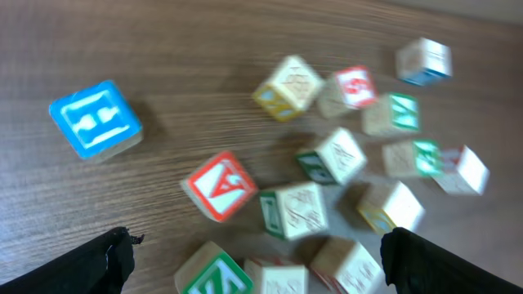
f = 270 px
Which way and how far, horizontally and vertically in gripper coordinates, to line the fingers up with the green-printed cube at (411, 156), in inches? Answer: right by 4.9; down by 1.2
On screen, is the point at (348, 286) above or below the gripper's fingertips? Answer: below
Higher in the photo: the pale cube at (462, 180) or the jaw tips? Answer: the pale cube at (462, 180)
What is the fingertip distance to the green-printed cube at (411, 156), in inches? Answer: 6.9
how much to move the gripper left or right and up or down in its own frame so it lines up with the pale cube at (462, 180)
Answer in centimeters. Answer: right by 18.1; down by 5.8
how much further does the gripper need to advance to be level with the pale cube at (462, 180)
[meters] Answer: 0.130
